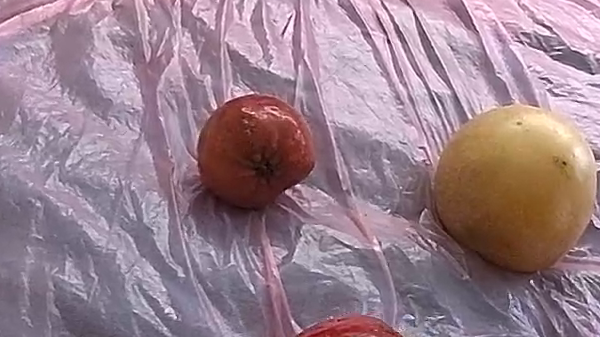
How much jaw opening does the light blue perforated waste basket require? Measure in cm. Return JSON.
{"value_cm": null}
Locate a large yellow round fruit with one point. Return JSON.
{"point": [515, 185]}
